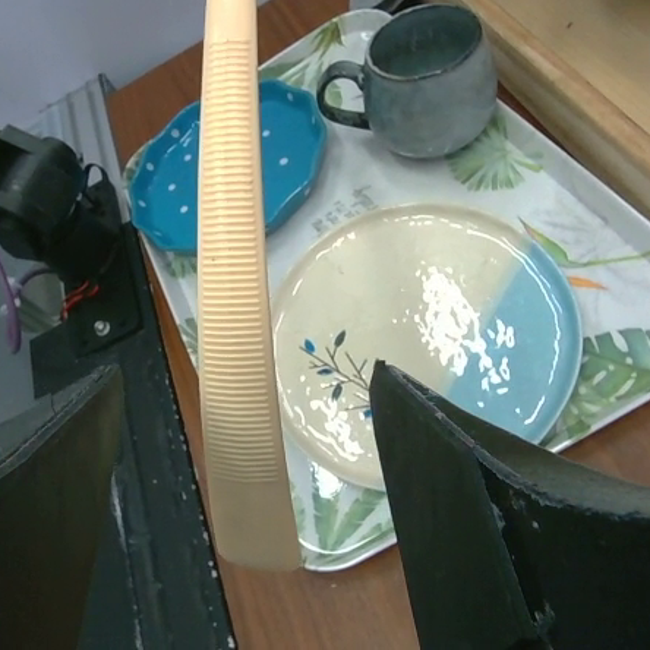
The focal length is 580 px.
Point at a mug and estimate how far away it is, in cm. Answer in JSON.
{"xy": [425, 78], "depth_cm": 38.3}
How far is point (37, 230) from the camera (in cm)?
44.7
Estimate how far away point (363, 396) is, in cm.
38.0
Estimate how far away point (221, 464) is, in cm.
15.0
